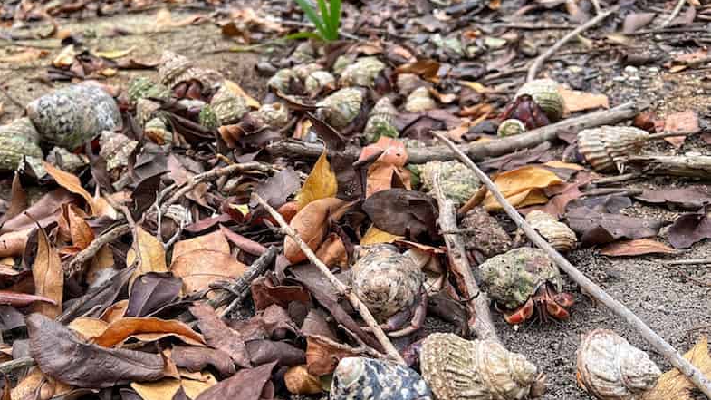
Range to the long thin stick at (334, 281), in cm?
52.6 cm or so.

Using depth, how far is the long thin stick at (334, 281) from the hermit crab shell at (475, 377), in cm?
I get 9.0 cm.

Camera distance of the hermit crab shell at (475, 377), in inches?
The depth is 18.6 in.

